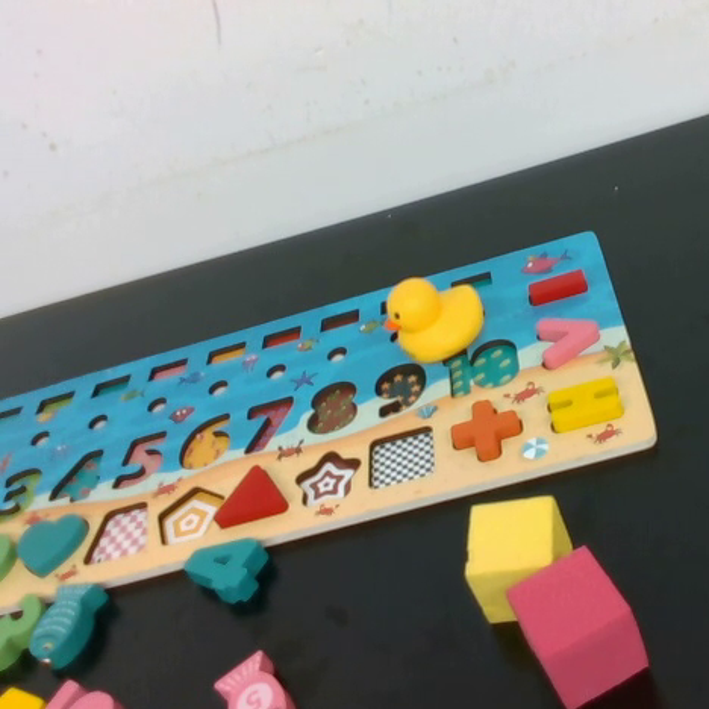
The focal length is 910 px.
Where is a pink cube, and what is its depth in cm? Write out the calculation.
Location: (579, 626)
Edge pixels: (545, 568), (615, 687)
Span in pixels = √((615 − 545)² + (687 − 568)²) = 138 px
Real span ≈ 4.6 cm
Distance from the camera = focal length × real span ÷ span in pixels = 910 × 4.6 ÷ 138 = 30.3 cm
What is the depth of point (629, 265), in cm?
47.9
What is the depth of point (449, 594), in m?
0.357
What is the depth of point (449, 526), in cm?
38.3
